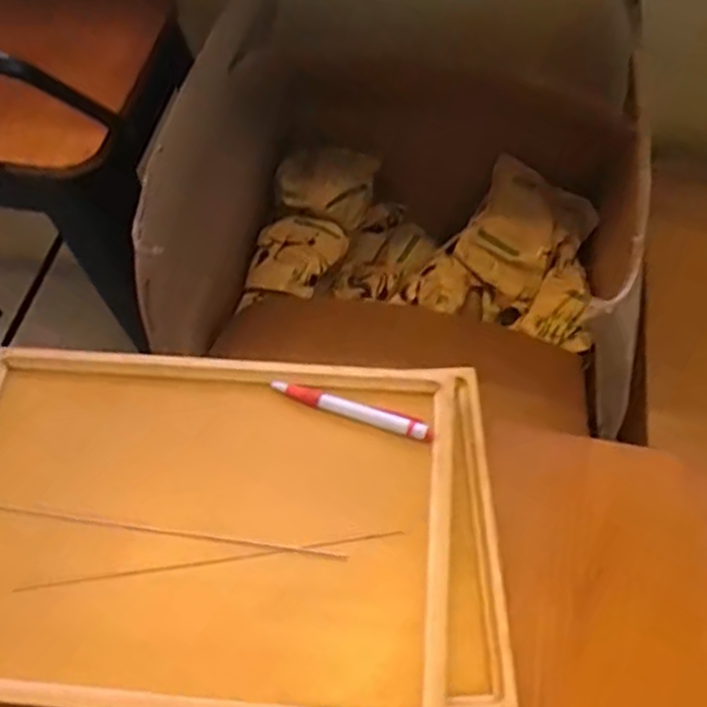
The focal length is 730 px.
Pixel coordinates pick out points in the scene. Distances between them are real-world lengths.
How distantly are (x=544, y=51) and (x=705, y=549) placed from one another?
76.7 cm

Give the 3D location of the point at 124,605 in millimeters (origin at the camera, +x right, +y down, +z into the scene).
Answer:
(-163, 179, 504)

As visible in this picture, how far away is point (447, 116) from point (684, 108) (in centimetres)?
39.3

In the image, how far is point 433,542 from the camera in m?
0.48

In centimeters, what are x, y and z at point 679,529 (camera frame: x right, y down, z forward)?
(24.0, 13.0, 52.7)

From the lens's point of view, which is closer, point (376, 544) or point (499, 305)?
point (376, 544)

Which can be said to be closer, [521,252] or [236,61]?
[236,61]

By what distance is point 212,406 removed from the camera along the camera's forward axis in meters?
0.58

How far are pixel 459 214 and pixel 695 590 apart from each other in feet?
2.50

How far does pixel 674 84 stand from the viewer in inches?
45.13

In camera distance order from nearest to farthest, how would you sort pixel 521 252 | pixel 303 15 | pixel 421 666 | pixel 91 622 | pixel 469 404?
pixel 421 666, pixel 91 622, pixel 469 404, pixel 303 15, pixel 521 252

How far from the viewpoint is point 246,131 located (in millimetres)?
910

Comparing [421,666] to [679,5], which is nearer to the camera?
[421,666]

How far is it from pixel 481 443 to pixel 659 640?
7.16 inches

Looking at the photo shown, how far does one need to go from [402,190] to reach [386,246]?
0.300ft

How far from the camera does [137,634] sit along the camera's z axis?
1.638 feet

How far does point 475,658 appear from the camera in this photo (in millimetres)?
463

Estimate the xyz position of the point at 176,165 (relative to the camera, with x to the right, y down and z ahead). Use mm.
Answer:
(-188, -199, 790)

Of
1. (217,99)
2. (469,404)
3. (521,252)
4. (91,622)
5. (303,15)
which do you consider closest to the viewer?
(91,622)

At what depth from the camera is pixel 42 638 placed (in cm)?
49.0

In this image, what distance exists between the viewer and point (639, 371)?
80.5 cm

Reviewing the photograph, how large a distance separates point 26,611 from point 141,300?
0.30 m

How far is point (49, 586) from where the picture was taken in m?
0.50
